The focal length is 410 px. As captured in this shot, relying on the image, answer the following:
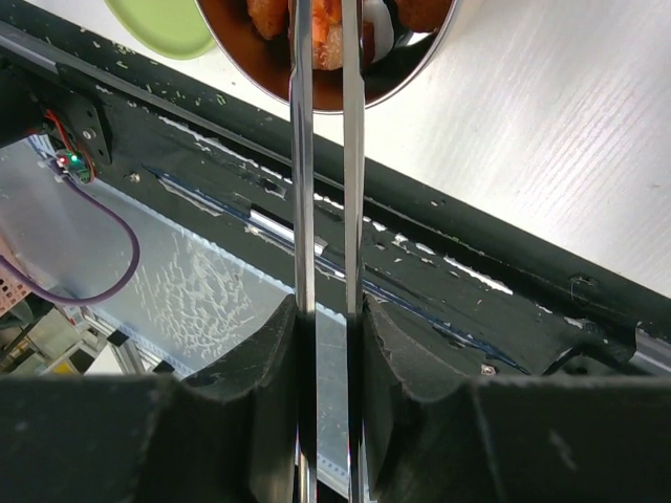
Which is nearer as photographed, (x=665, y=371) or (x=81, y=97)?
(x=665, y=371)

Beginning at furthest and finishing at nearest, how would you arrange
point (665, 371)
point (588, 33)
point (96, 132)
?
point (96, 132) → point (665, 371) → point (588, 33)

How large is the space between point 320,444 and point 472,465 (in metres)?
0.602

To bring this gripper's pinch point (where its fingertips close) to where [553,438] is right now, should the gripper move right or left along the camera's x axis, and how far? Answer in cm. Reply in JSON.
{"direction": "right", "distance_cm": 1.8}

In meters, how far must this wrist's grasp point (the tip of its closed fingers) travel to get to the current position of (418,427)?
0.103

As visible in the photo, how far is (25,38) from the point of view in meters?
0.361

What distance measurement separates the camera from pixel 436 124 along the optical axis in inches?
8.62

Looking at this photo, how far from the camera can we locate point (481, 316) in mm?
286

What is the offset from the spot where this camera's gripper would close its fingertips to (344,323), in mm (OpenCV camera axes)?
(10, 47, 222)

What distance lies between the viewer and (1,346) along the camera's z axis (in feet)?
10.625

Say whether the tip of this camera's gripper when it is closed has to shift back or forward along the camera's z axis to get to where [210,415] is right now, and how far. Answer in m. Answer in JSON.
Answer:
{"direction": "back", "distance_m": 0.108}

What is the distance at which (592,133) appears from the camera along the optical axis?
18.5 cm

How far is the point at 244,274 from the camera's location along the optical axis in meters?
0.400

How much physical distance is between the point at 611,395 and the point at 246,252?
1.173ft

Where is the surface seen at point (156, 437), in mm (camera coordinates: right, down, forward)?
(-14, 14, 31)

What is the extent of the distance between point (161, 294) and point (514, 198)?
0.457m

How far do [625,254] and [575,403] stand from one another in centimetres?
22.3

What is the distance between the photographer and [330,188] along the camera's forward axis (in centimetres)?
29.3

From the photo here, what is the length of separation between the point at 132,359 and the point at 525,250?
0.763 meters

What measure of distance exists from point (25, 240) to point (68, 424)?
822 mm

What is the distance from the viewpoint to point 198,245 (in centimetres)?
41.2

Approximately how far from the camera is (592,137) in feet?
0.610

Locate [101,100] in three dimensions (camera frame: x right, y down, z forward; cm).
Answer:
(-19.9, -13.0, 34.5)

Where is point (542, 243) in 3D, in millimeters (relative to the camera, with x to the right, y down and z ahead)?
(123, -5, 242)

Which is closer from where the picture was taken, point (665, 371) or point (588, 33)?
point (588, 33)

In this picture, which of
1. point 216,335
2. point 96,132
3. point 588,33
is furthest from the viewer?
point 216,335

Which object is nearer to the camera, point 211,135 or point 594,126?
point 594,126
